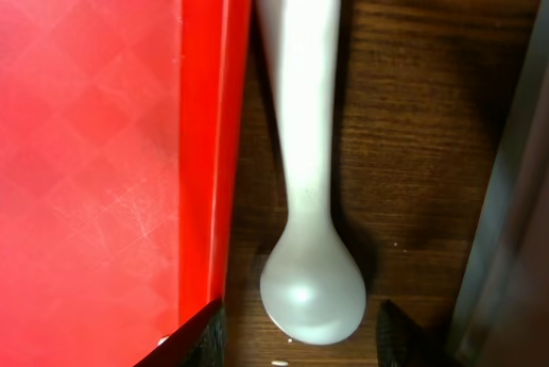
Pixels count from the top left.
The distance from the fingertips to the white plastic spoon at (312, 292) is 1.0 centimetres.
